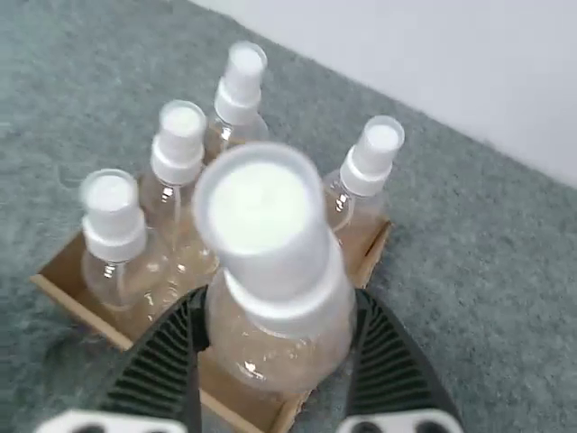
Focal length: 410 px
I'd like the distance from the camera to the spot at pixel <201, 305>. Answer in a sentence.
The camera sees the spot at pixel <201, 305> at a depth of 4.7 inches.
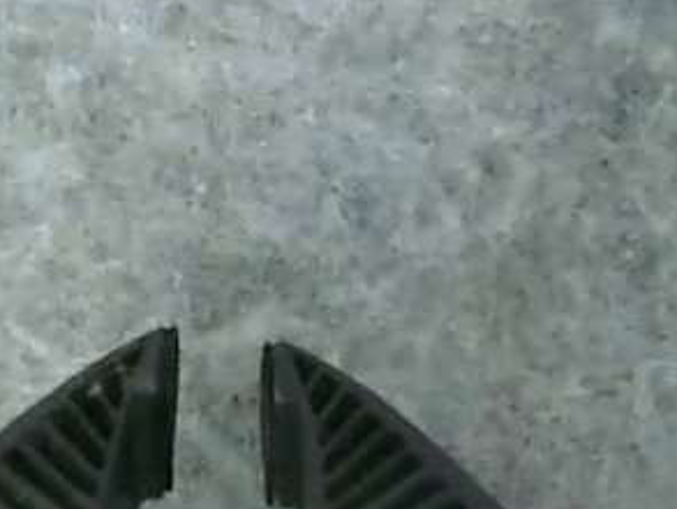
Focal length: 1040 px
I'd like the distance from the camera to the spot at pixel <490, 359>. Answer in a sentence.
The camera sees the spot at pixel <490, 359> at a depth of 5.8 inches.
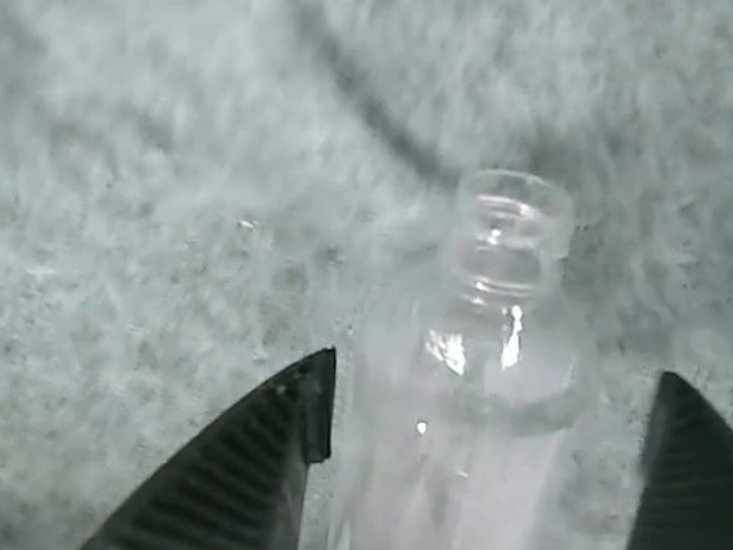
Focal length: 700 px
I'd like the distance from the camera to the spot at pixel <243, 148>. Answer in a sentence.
The camera sees the spot at pixel <243, 148> at a depth of 5.2 inches.
